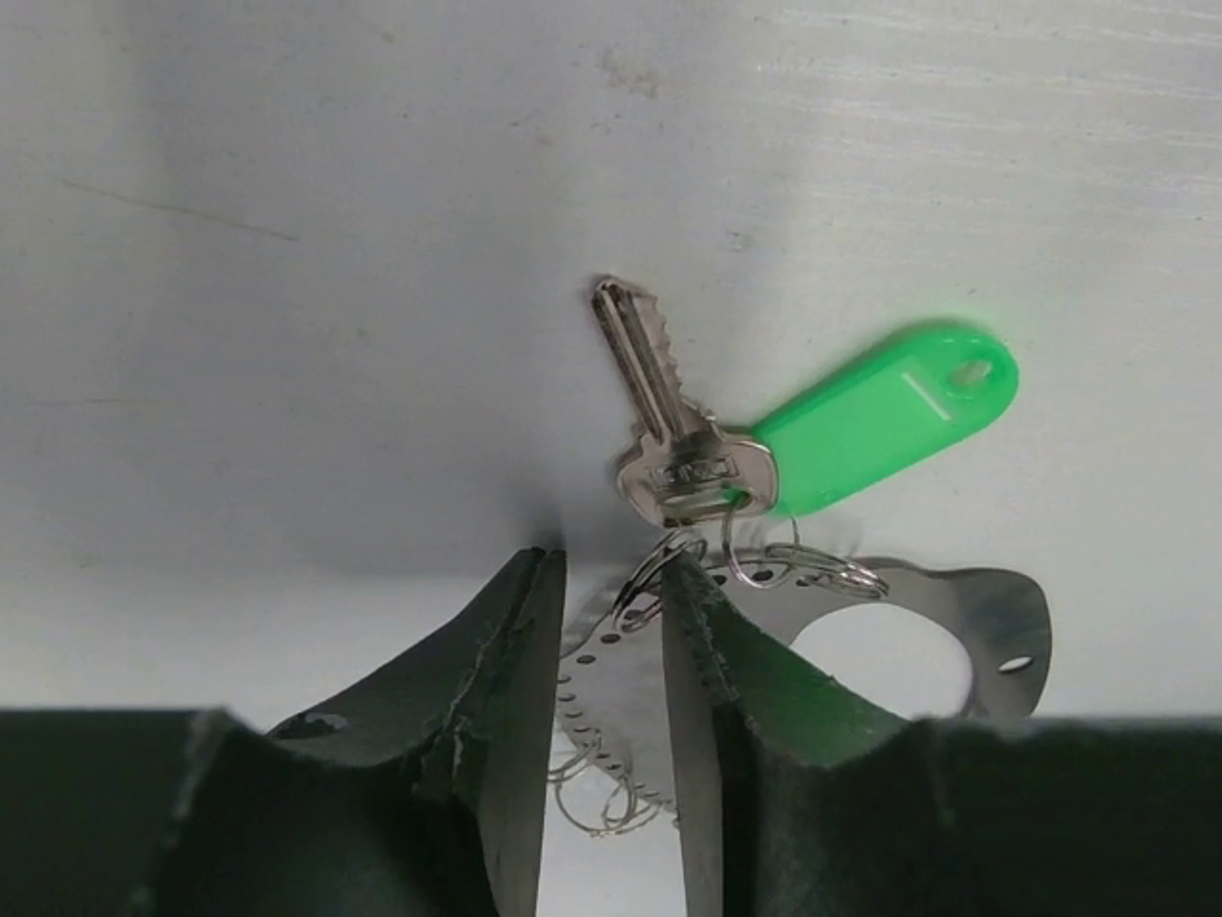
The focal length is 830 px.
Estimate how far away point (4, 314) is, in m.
0.095
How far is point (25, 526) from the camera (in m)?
0.127
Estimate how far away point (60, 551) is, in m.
0.133
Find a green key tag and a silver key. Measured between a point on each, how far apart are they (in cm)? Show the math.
Green key tag: pixel (930, 386), depth ≈ 11.5 cm
Silver key: pixel (694, 469), depth ≈ 12.7 cm
Difference across the image ≈ 3.4 cm
Depth difference = 12.7 - 11.5 = 1.2 cm
Straight-line distance = √(difference across the image² + depth difference²) = √(3.4² + 1.2²) = 3.6 cm
